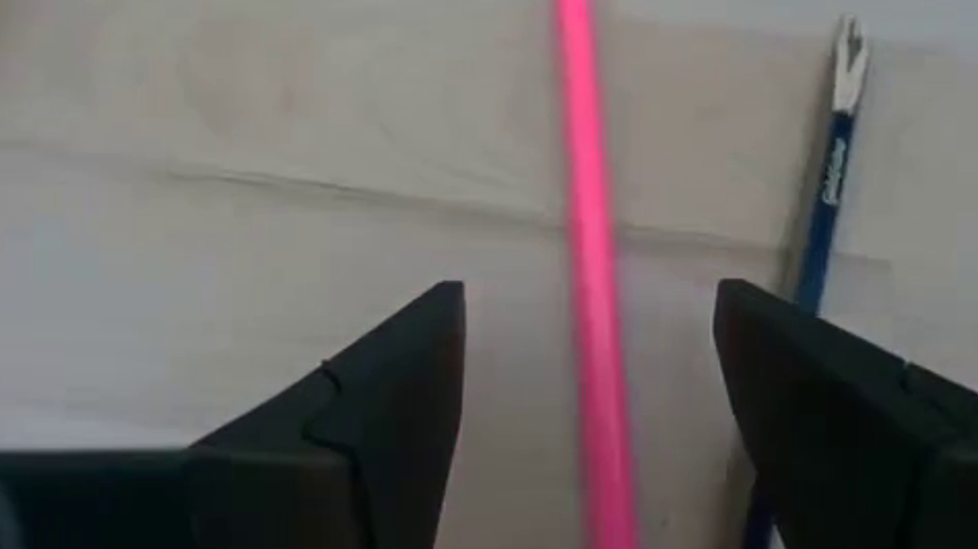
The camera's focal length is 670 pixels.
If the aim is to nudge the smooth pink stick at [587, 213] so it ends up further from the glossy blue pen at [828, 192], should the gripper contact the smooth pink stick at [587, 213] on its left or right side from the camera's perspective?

right

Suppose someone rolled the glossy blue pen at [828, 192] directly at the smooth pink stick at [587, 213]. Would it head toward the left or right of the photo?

left

